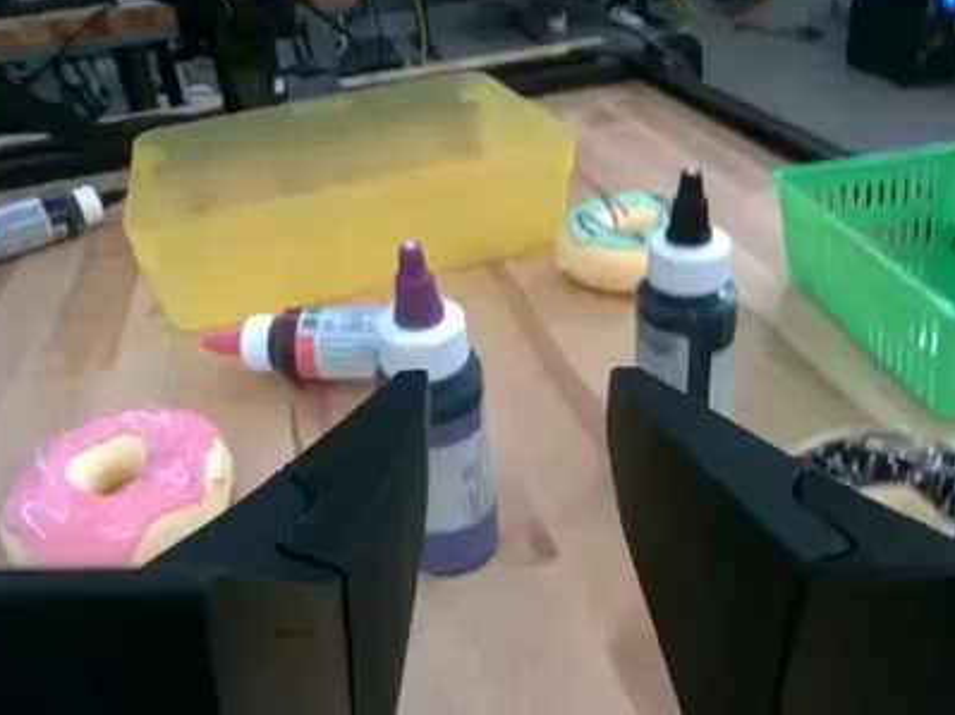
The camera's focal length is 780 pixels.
<question>how much further forward from fingertips to the pink frosted donut</question>
<answer>12.9 cm</answer>
<question>Need to align with the pink frosted donut: what's my horizontal and vertical correction?</question>
<answer>left 14.2 cm and down 11.7 cm</answer>
<question>does the gripper's pointing line pass within 3 cm of the purple-capped bottle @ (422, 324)
Answer yes or no.</question>
<answer>no</answer>
